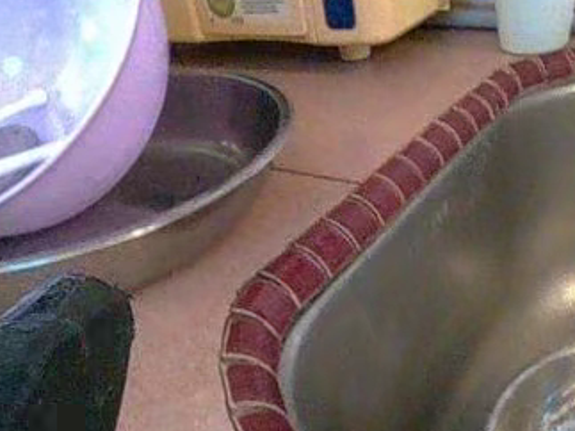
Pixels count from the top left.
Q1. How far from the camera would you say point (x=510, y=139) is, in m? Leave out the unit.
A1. 0.367

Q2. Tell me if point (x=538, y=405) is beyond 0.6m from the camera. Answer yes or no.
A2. No.

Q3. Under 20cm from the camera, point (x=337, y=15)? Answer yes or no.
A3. No.

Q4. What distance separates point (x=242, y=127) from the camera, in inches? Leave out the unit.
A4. 12.4

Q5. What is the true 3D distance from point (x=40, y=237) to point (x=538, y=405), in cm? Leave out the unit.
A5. 24.3

